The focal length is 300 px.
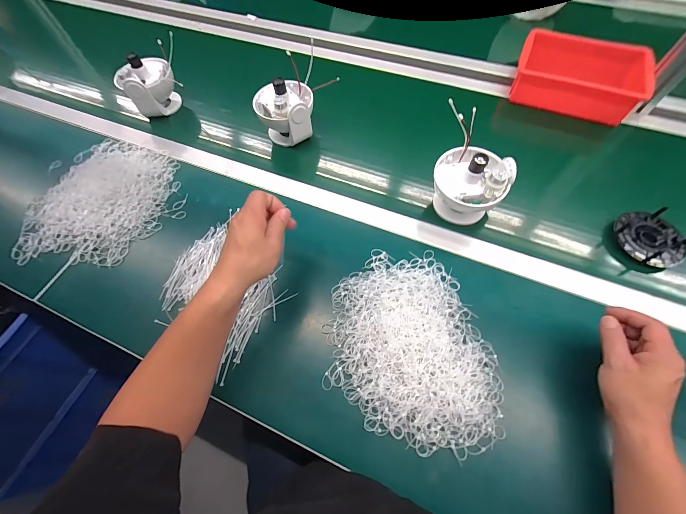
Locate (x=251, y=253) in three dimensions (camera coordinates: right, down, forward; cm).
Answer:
(-10.4, -0.4, 33.8)

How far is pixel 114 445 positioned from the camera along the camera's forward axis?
27.7 cm

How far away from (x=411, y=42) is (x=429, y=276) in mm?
904

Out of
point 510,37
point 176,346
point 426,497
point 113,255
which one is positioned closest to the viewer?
point 176,346

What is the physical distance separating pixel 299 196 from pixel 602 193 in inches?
29.89

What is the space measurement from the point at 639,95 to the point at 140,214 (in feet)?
3.115

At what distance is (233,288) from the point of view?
0.330 m

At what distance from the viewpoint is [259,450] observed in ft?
1.748

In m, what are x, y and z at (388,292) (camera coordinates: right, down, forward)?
(0.067, 0.052, 0.438)

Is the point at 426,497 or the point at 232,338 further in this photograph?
the point at 232,338

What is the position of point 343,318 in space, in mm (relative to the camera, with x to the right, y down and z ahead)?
(1, 91, 442)

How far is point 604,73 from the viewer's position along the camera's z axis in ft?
1.971

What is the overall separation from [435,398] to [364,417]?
0.310 ft

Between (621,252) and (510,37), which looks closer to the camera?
(621,252)

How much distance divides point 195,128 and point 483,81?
73.4 centimetres

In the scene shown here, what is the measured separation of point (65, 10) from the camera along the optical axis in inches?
46.35

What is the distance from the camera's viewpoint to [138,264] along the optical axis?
50.6 centimetres

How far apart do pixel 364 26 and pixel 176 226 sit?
0.984 m

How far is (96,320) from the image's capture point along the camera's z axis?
47.3 centimetres

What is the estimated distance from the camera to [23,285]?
0.490 metres

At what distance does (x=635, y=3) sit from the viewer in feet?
2.716

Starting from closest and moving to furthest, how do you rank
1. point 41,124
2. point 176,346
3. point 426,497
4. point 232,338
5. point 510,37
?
point 176,346 < point 426,497 < point 232,338 < point 41,124 < point 510,37
